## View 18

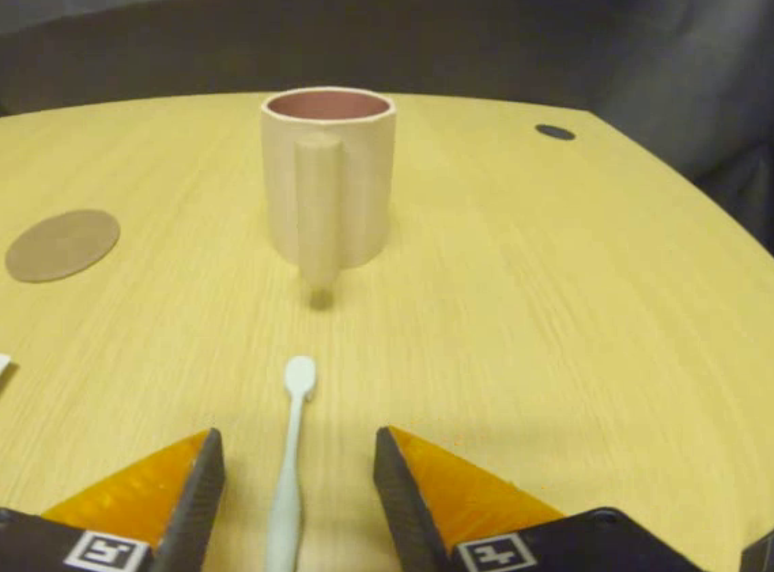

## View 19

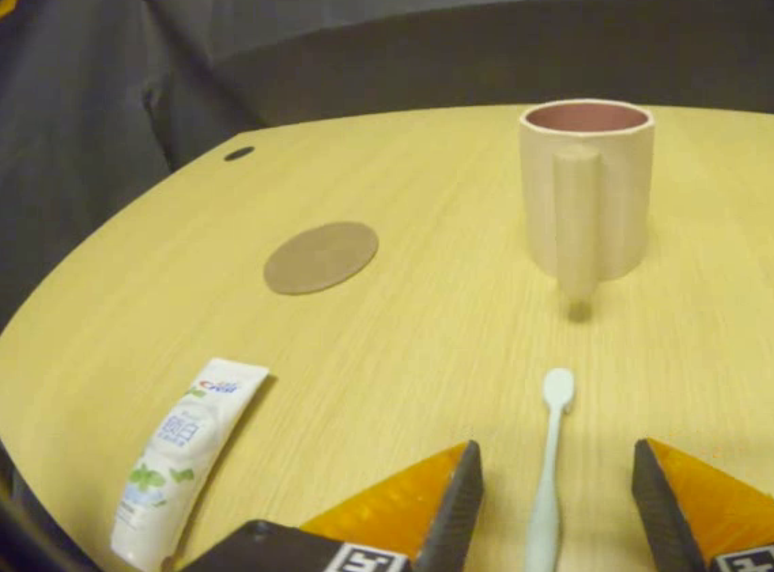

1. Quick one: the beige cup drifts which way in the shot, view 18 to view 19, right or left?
right
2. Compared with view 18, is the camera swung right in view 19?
no
